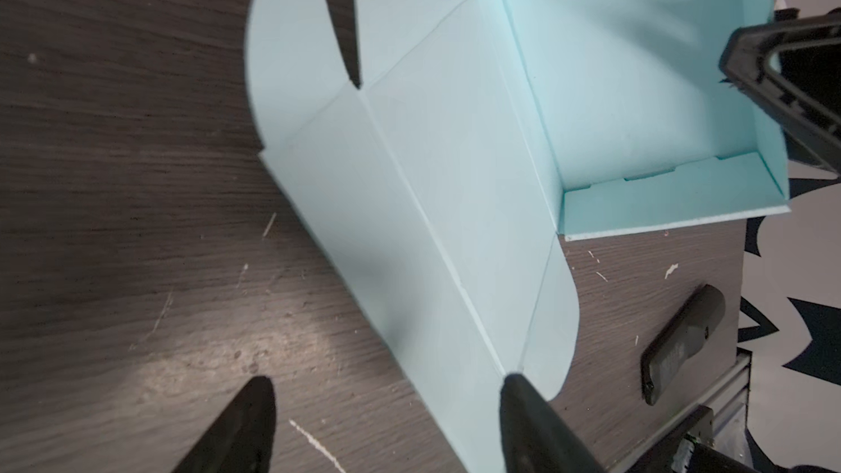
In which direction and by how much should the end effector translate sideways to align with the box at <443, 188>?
2.6 cm to the right.

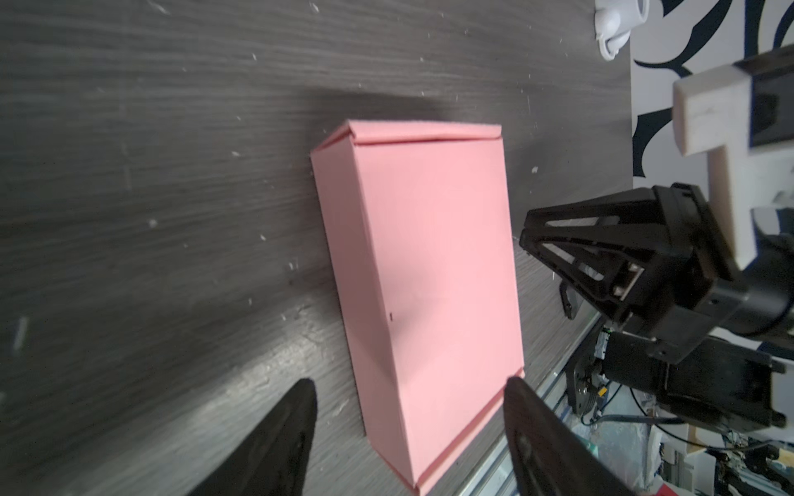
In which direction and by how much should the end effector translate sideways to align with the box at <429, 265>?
1.2 cm to the right.

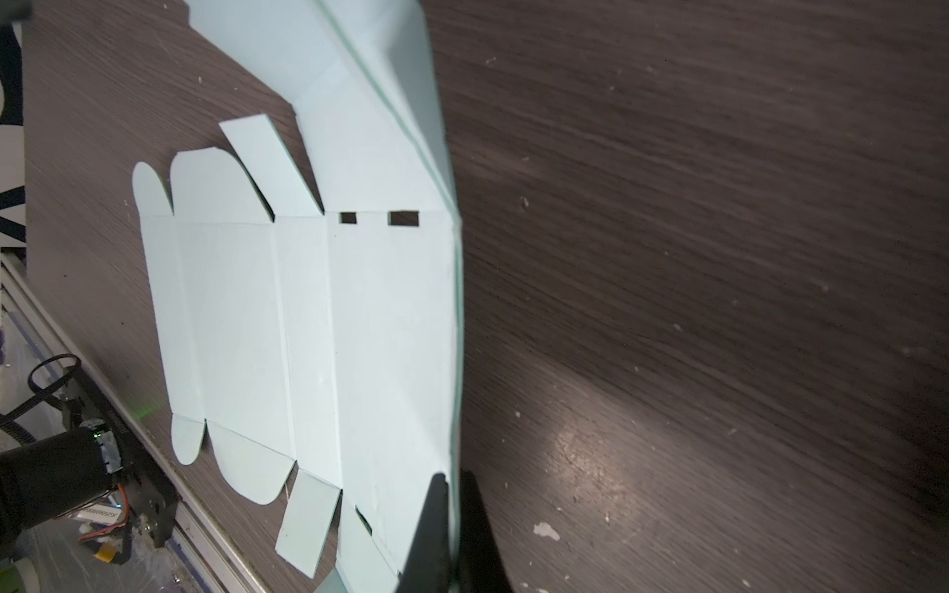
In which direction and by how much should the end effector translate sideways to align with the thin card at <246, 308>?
11.9 cm to the left.

